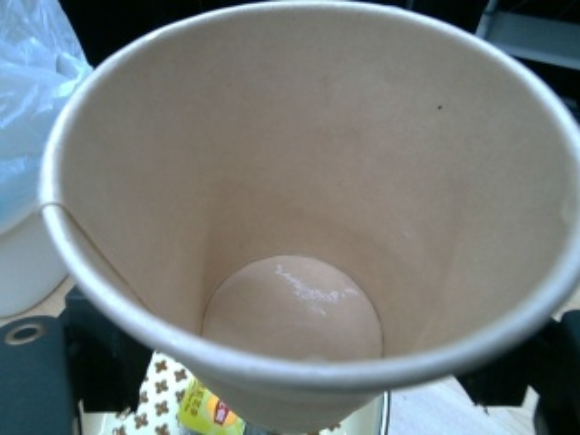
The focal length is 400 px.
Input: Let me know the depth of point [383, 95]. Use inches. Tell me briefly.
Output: From the lens, point [383, 95] is about 3.7 inches away.
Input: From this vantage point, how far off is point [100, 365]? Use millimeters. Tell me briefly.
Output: The depth of point [100, 365] is 67 millimeters.
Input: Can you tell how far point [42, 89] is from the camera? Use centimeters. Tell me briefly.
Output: Point [42, 89] is at a depth of 24.5 centimeters.
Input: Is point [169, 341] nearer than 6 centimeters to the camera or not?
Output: Yes
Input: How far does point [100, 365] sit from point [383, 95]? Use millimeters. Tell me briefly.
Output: The distance of point [383, 95] from point [100, 365] is about 83 millimeters.
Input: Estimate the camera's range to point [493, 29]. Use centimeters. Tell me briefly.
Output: In this image, the depth of point [493, 29] is roughly 166.9 centimeters.
